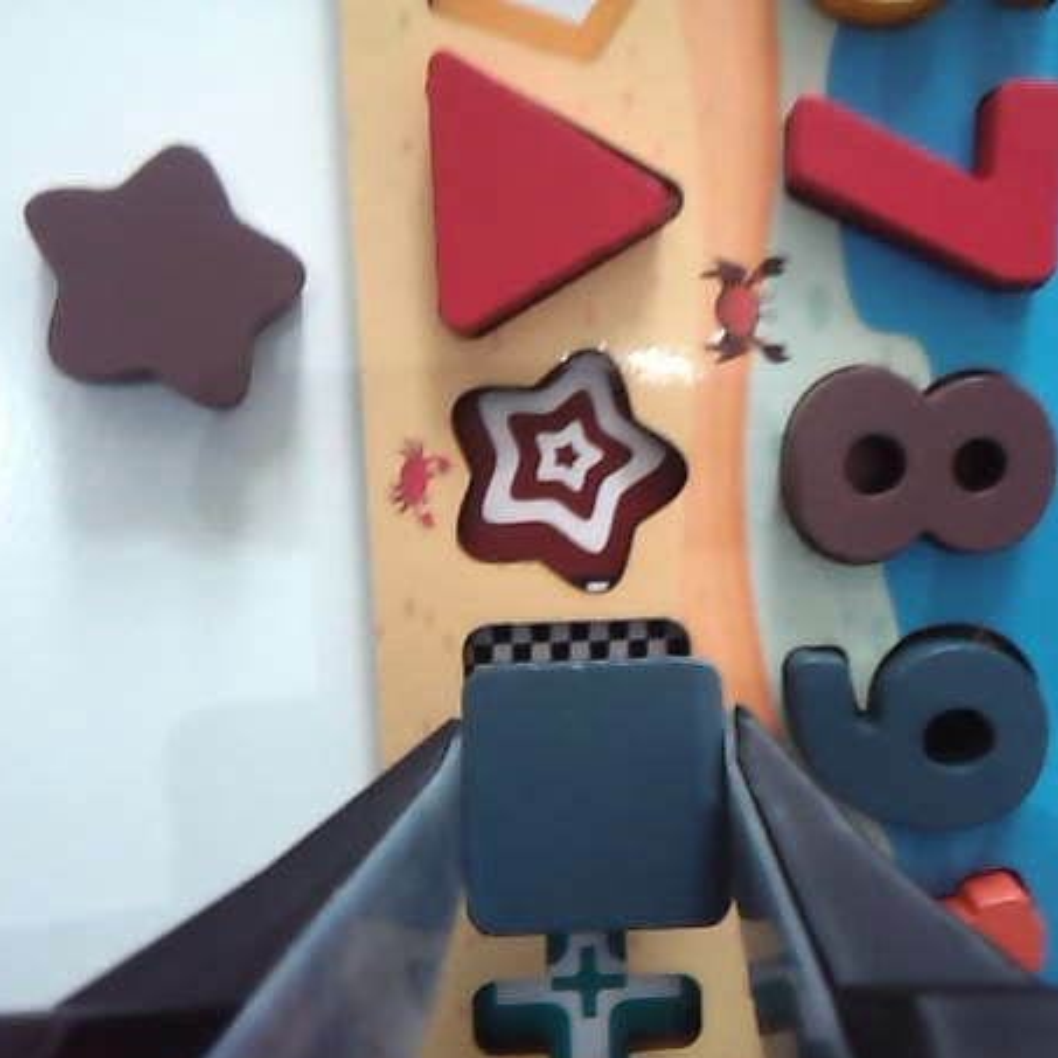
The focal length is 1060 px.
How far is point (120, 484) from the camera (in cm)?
14.0
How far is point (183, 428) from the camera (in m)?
0.142
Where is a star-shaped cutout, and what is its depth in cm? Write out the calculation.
Location: (171, 286)
Edges: (149, 161), (192, 398)
Size in the image = √((192 − 149)² + (398 − 161)²) = 241 px
True size ≈ 2.9 cm
Distance = focal length × true size / size in the image = 1060 × 2.9 / 241 = 12.8 cm
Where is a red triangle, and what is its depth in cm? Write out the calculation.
Location: (540, 199)
Edges: (444, 321), (564, 118)
Size in the image = √((564 − 444)² + (321 − 118)²) = 236 px
True size ≈ 3.0 cm
Distance = focal length × true size / size in the image = 1060 × 3.0 / 236 = 13.5 cm
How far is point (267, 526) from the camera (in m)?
0.147
